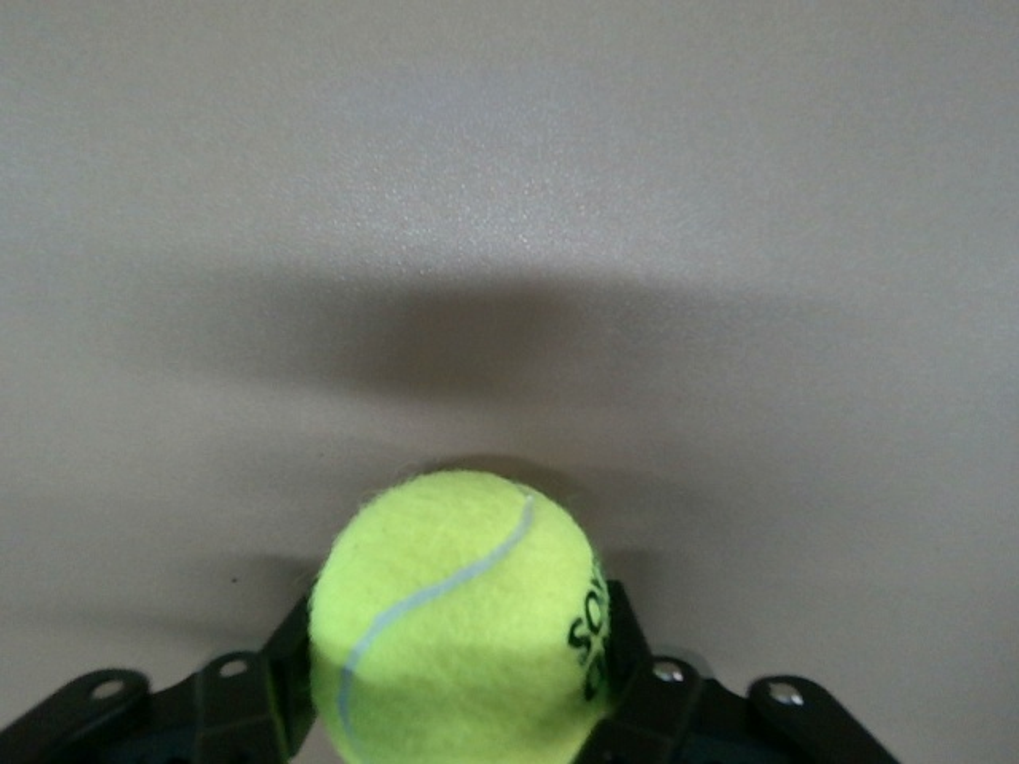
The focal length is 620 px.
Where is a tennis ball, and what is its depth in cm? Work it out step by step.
Position in the image: (462, 597)
Edge pixels: (311, 617), (607, 617)
Size in the image = 607 - 311 = 296 px
Physical size: about 6.0 cm
Depth = focal length * physical size / size in the image = 620 * 6.0 / 296 = 12.6 cm
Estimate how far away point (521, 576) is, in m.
0.119
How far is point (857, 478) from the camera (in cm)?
16.7
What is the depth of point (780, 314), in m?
0.161
